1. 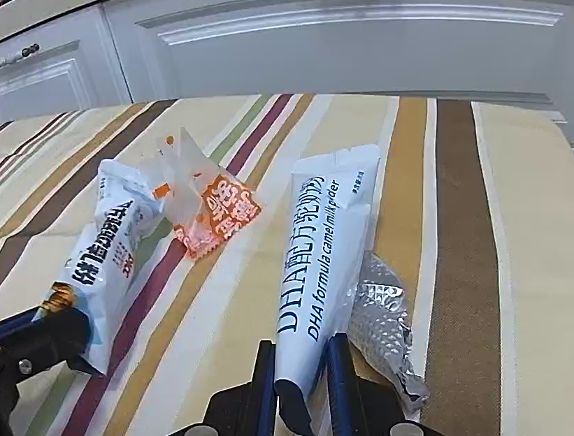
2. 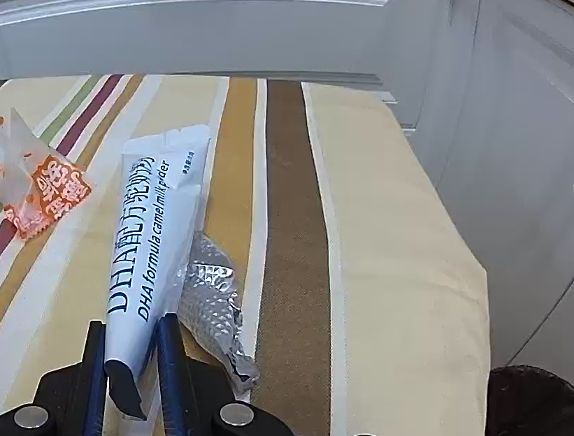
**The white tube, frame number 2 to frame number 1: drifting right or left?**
right

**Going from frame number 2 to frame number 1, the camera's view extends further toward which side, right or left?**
left

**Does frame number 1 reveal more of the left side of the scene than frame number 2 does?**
yes

